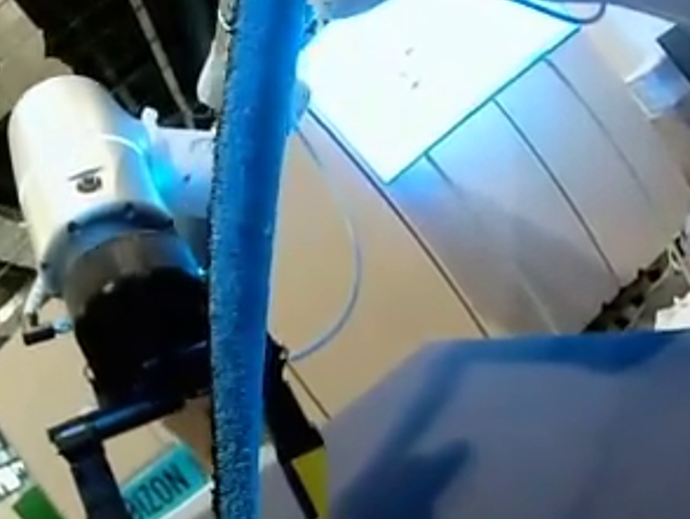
Find the depth of the point at (99, 287). Give it in feet. Return JSON.
Answer: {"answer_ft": 0.6}
Hey, which is nearer the camera, the insole at (249, 221) or the point at (529, 266)? Return JSON.
Answer: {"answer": "insole at (249, 221)"}
What's the depth of the point at (285, 344) in this frame, in feet? Return JSON.
Answer: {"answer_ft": 7.2}
Estimate the distance that separates the point at (95, 50) and the insole at (249, 221). Give it in feet. Return JSON.
Answer: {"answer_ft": 21.8}
Is the point at (484, 254) nearer to the camera than the point at (95, 50), or the other way round? Return JSON.
Answer: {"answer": "point at (484, 254)"}
What is the direct line distance between the point at (99, 287) and the point at (529, 266), in feet? Return JSON.
Answer: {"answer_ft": 7.6}
